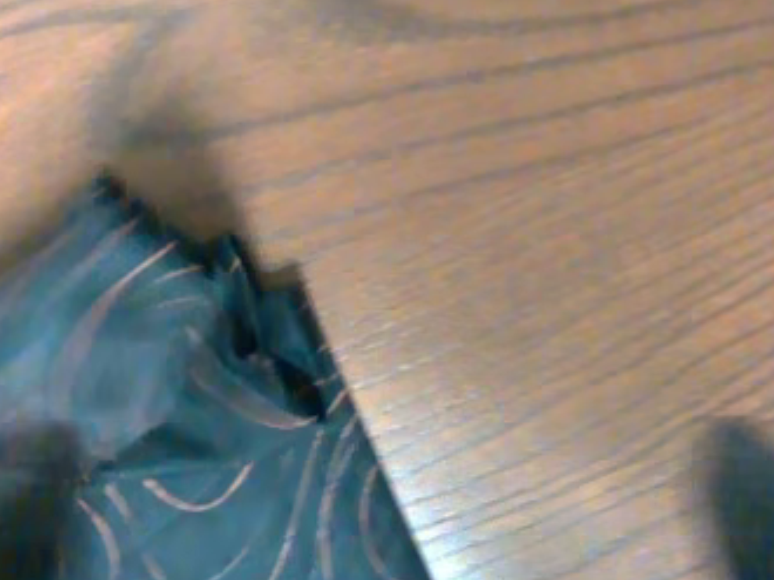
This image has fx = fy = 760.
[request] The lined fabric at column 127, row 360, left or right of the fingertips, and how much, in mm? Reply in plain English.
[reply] For the fingers to line up with the lined fabric at column 127, row 360, the hand should shift 87 millimeters left.
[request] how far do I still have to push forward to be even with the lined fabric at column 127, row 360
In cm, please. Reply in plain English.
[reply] The axial distance from the jaws to the lined fabric at column 127, row 360 is 13.6 centimeters.
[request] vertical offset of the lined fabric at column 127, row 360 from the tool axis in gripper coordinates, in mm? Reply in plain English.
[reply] The gripper's vertical error to the lined fabric at column 127, row 360, expressed in its own frame, is 82 millimeters down.
